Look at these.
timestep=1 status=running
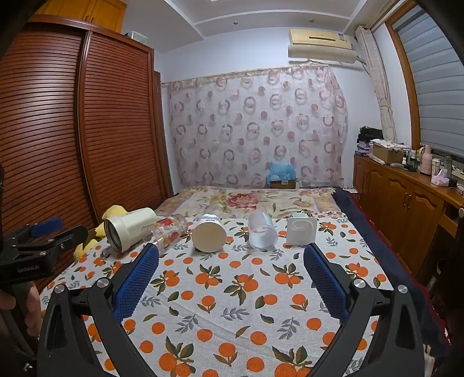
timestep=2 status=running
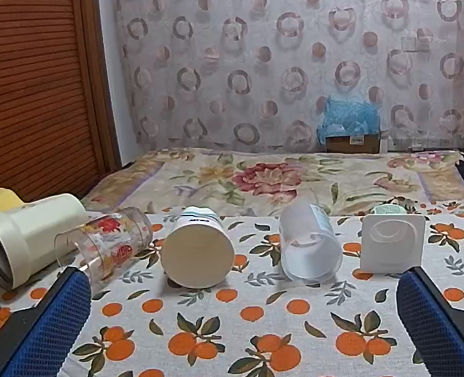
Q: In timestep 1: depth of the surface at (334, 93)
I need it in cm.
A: 166
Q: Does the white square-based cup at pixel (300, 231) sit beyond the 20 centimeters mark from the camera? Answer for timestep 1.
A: yes
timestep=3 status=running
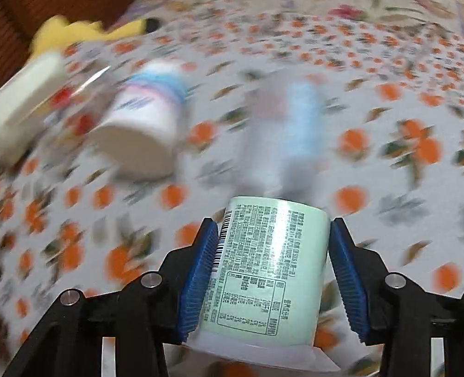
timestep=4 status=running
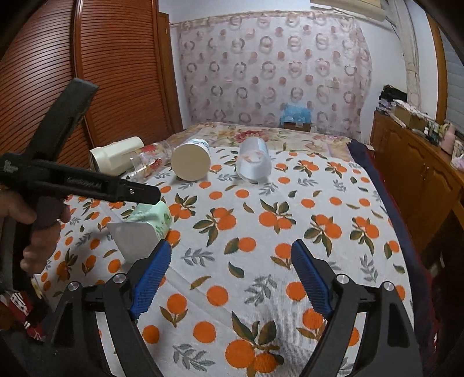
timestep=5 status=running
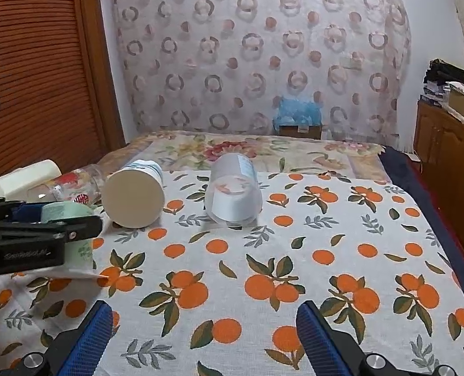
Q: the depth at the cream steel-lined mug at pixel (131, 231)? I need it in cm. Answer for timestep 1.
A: 37
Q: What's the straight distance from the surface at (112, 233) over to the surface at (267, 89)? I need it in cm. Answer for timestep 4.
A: 215
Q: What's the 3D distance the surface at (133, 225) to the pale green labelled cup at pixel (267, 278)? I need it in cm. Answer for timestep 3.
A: 16
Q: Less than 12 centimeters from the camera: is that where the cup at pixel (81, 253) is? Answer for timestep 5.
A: no
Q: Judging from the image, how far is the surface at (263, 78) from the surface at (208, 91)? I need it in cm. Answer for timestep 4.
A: 70
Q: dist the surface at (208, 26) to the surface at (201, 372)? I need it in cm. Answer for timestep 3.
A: 76
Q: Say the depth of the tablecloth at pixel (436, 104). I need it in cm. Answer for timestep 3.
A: 21
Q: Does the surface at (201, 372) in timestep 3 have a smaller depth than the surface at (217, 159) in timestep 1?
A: yes
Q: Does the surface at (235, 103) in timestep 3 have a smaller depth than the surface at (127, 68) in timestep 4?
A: yes
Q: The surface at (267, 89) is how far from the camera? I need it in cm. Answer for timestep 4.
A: 180
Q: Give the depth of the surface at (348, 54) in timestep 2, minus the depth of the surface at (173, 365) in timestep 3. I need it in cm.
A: 185
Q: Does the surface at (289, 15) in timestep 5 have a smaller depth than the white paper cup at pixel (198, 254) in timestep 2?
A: no
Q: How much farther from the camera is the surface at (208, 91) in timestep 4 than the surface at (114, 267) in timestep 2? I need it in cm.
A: 161
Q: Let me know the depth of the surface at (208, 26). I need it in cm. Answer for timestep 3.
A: 68
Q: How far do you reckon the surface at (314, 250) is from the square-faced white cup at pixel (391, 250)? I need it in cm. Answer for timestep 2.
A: 8
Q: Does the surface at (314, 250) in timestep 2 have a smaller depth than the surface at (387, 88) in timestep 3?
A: no
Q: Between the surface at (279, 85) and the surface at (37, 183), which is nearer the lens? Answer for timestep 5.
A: surface at (37, 183)
